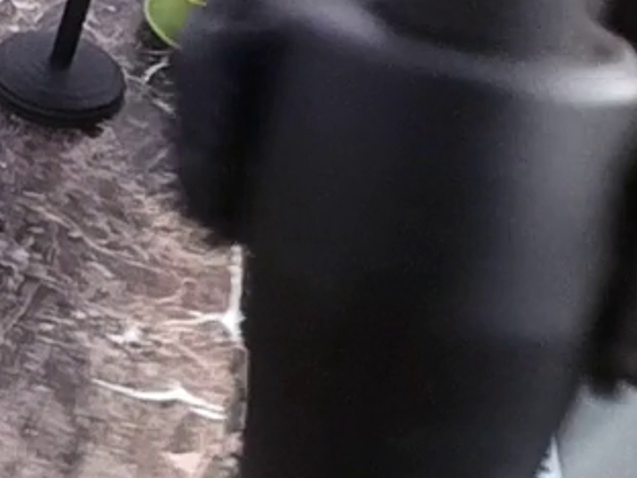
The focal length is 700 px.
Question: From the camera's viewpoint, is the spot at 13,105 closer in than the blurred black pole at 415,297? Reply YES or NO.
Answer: NO

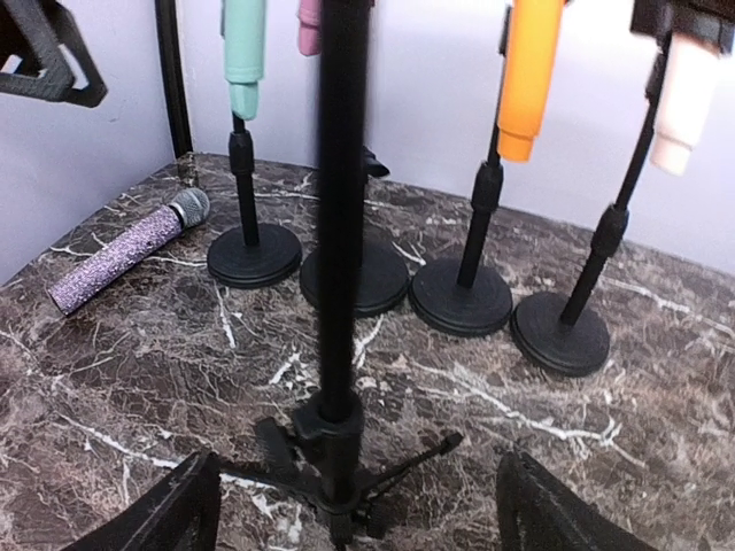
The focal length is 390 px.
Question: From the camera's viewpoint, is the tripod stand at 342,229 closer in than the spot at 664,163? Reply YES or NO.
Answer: YES

